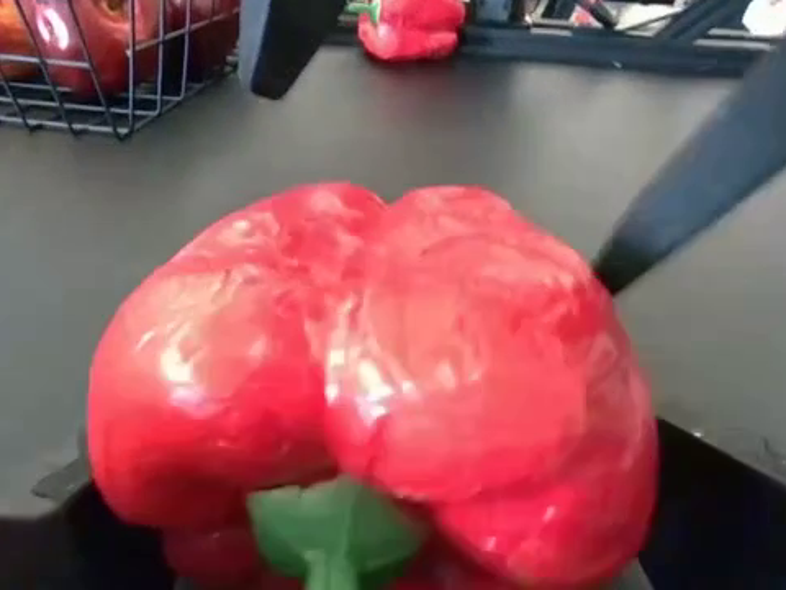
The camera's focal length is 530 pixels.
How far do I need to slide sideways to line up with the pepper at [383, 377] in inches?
0.3 in to the left
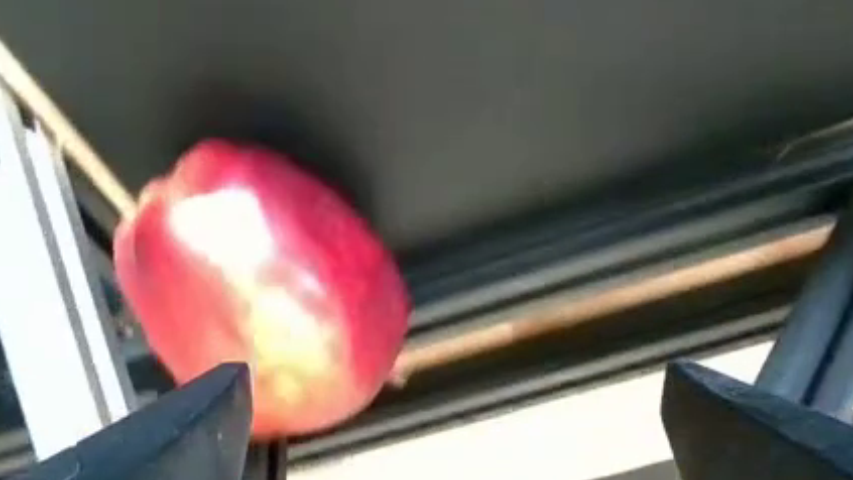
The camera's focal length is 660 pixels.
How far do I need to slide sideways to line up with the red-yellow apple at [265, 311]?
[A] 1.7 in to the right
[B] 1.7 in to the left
B
